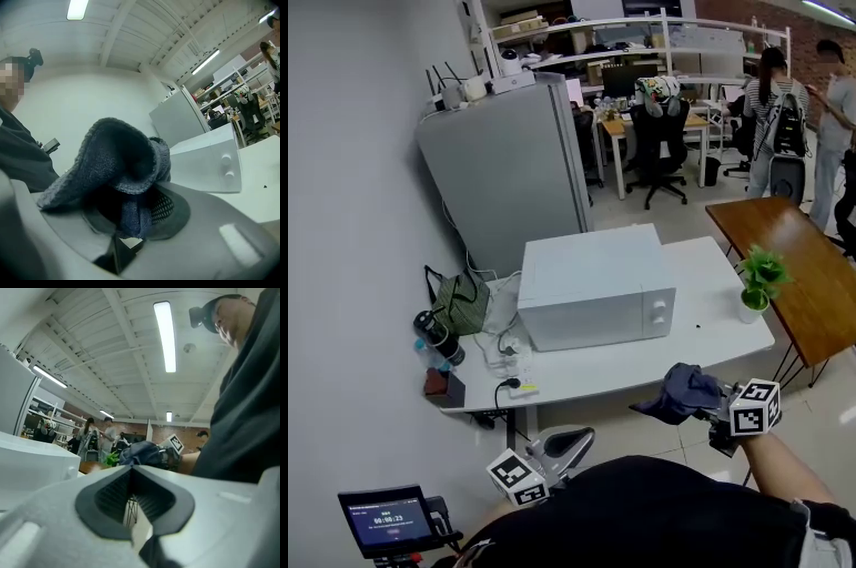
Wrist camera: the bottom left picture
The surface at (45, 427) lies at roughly 1.4 m from the camera.
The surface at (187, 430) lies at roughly 4.4 m from the camera.
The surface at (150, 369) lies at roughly 2.1 m from the camera.
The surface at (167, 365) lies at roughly 1.5 m from the camera.
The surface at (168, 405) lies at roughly 3.8 m from the camera.
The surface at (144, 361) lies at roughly 1.9 m from the camera.
